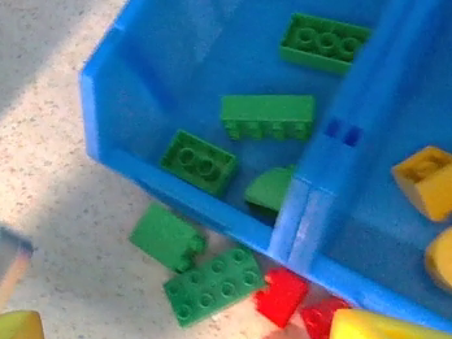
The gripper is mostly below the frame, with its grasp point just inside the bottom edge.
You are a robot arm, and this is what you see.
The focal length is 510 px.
How should I move, left or right, to get my gripper in line with the small green lego seen at (322, 44)? Answer: Right.
find the forward offset of the yellow brick seen at (431, 178) from the fingertips along the gripper's pointing direction Answer: 0.200 metres.
Would you say the yellow brick seen at (431, 178) is left or right of the gripper? Answer: Right.
Along the approach direction, how far is the small green lego seen at (322, 44) past the fingertips? Answer: 0.302 metres.
